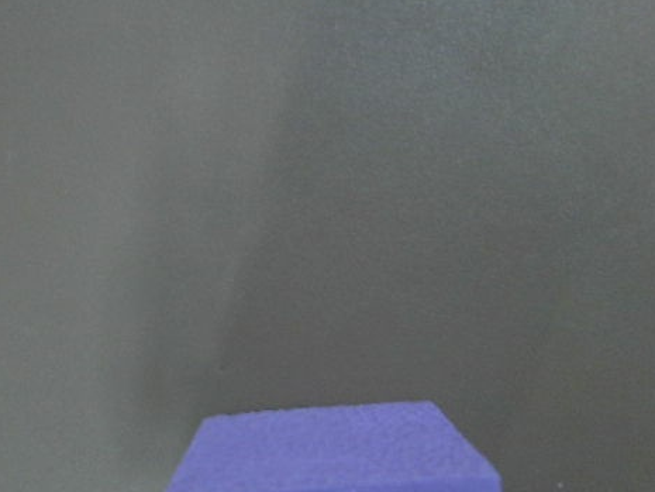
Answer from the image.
what depth is the point at (395, 361) at Answer: Around 0.176 m
Please give distance of the point at (333, 213) from the point at (17, 52). Answer: Around 0.098 m
Which is the more distant of the point at (296, 61) and the point at (379, 433)? Answer: The point at (296, 61)
From where this photo was taken, how far away is the point at (333, 213)? Answer: Around 0.177 m
Estimate depth: the point at (597, 412). Answer: Around 0.177 m
How far from the camera would you say the point at (17, 52) is? Answer: Around 0.175 m
Where along the depth axis is the point at (220, 24), counting from the camera? Answer: Around 0.177 m
